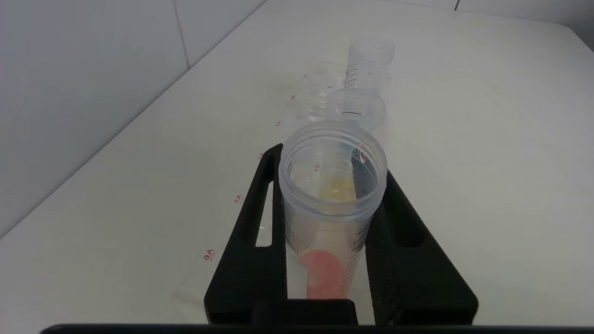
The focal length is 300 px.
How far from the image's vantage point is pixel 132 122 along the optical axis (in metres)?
0.324

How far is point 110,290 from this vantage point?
0.204 m

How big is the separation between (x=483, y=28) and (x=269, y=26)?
40.6cm

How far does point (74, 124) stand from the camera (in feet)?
0.856

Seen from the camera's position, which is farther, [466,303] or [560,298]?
[560,298]

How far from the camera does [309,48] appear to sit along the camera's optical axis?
1.539 ft

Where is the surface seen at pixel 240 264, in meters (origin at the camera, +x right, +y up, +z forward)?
(-0.013, -0.025, 0.074)

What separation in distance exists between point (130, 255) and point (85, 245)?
3.7 centimetres

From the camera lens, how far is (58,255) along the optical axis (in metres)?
0.218

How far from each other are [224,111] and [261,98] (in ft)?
0.163

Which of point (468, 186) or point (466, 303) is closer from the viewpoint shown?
point (466, 303)

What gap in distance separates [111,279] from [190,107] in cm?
20.1

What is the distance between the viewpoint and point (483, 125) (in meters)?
0.351

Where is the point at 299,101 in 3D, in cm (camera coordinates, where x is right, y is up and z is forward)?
(0.7, 7.7, 36.6)

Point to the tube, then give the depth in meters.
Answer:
[325, 274], 0.110 meters

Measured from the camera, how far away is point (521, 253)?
0.235 meters

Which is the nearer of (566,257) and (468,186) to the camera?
(566,257)

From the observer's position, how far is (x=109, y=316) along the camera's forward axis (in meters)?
0.192
